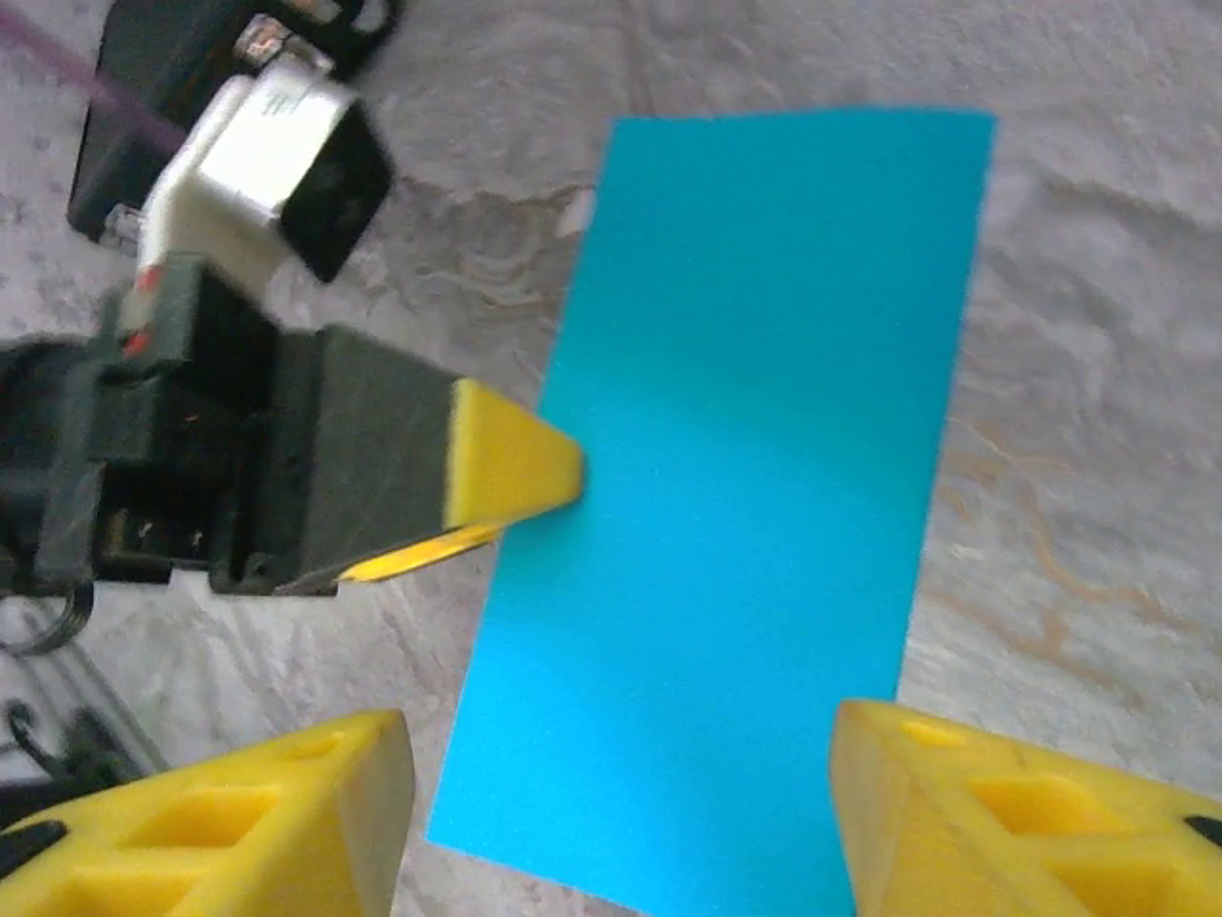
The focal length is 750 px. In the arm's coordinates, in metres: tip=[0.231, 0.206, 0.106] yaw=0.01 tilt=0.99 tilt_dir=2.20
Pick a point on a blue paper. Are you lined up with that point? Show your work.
Blue paper: at (753, 363)
Going straight down, the gripper lands at: (907, 715)
Gap right in the picture: about -0.020 m
Gap up in the picture: about 0.083 m
Picture right, in the arm's axes = (cos(yaw), sin(yaw)) = (cos(0.01), sin(0.01)) = (1.000, 0.010)
Picture up, in the arm's axes = (-sin(yaw), cos(yaw)) = (-0.010, 1.000)
Move = gap right * picture right + gap up * picture up = -0.020 * (1.000, 0.010) + 0.083 * (-0.010, 1.000) = (-0.021, 0.083) m
New position = tip + move = (0.231, 0.206) + (-0.021, 0.083) = (0.210, 0.289) m
Distance to move = sqrt((-0.021)^2 + 0.083^2) = 0.086 m
Lined up (within 0.02 m)? 0.086 >= 0.02, so no
